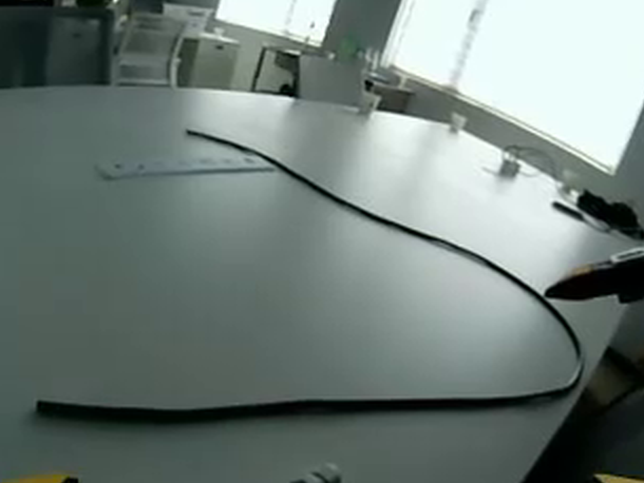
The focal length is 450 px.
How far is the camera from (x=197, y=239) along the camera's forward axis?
1.568 ft

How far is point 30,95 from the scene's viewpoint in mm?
826

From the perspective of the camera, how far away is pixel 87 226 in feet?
1.424

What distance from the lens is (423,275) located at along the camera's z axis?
0.556 metres

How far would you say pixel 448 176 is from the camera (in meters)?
1.121

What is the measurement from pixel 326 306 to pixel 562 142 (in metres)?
2.507

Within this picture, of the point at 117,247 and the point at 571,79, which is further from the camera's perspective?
the point at 571,79

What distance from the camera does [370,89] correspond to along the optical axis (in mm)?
2910

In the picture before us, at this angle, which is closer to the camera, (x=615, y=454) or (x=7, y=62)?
(x=615, y=454)

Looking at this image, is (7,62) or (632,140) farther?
(632,140)

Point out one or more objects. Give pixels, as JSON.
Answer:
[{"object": "black cable", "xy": [324, 406]}]

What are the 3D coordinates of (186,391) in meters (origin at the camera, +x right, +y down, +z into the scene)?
(-0.095, 0.103, 0.289)

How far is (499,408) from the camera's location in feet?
1.191

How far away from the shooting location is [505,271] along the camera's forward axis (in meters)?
0.641

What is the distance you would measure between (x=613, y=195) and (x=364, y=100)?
5.139 feet

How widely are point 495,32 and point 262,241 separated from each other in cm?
281.2

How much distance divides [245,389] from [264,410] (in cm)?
2.2

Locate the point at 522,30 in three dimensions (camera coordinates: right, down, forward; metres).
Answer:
(1.279, -1.403, 2.467)
